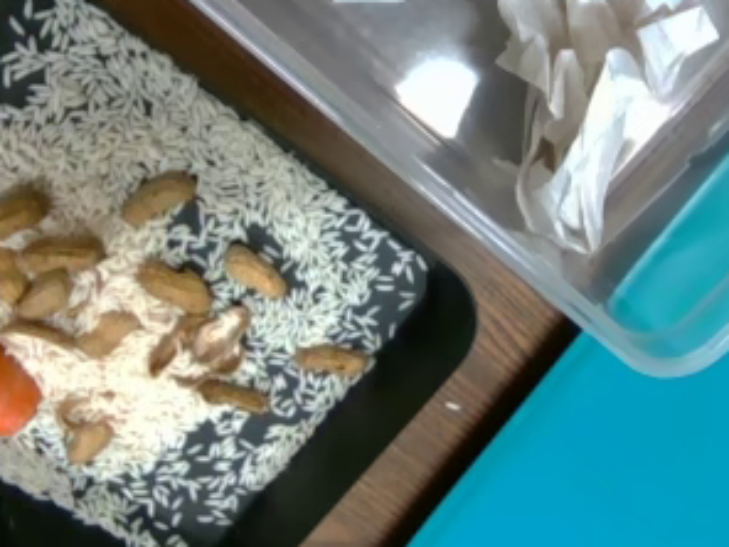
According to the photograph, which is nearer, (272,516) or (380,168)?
(380,168)

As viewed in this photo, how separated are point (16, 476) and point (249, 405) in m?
0.095

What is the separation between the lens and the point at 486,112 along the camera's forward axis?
28.5 centimetres

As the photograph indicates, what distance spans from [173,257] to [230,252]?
20 mm

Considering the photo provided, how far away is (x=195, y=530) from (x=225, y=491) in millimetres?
22

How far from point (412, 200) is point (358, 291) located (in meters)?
0.040

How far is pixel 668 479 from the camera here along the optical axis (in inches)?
13.65

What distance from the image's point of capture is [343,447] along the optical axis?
0.310 meters

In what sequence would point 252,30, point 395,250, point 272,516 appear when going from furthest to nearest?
1. point 272,516
2. point 395,250
3. point 252,30

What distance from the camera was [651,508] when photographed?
35.1cm

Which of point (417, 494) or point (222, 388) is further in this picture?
point (417, 494)

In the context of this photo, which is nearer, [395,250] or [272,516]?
[395,250]

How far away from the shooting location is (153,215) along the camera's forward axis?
0.932ft

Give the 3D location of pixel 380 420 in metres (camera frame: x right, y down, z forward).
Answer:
(0.006, 0.055, 0.302)

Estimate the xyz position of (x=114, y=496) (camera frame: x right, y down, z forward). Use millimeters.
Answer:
(-99, 88, 323)

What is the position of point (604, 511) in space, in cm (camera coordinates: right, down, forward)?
(10.6, 10.4, 34.9)

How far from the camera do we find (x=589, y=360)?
0.324 metres

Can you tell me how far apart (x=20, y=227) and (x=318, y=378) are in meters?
0.120

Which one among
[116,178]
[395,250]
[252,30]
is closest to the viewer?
[252,30]

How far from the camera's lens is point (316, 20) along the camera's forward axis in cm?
27.0

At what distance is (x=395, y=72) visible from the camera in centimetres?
27.8

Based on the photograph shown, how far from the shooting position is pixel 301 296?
30.2 cm

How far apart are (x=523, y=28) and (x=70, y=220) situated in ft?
0.543
